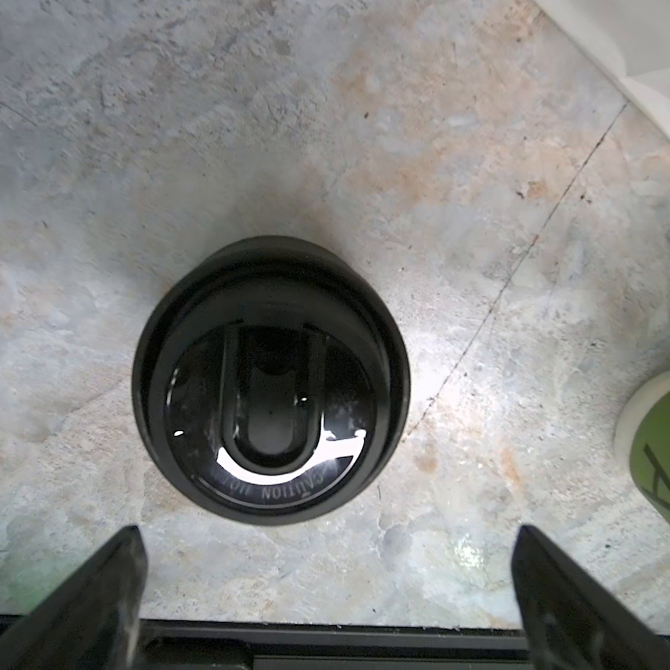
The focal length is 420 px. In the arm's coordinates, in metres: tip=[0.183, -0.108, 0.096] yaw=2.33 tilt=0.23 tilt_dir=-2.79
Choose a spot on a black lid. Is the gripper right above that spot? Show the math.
Black lid: at (271, 380)
Where the gripper would land: (318, 449)
Gap right in the picture ≈ -0.013 m
Gap up in the picture ≈ 0.021 m
Picture right, in the arm's axes = (cos(yaw), sin(yaw)) = (cos(2.33), sin(2.33)) = (-0.688, 0.725)
Picture up, in the arm's axes = (-sin(yaw), cos(yaw)) = (-0.725, -0.688)
Move = gap right × picture right + gap up × picture up = -0.013 × (-0.688, 0.725) + 0.021 × (-0.725, -0.688) = (-0.006, -0.024) m
Goal = tip + move = (0.183, -0.108) + (-0.006, -0.024) = (0.177, -0.132) m
Distance to move = √((-0.006)² + (-0.024)²) = 0.025 m
Lined up (within 0.02 m)? 0.025 ≥ 0.02, so no
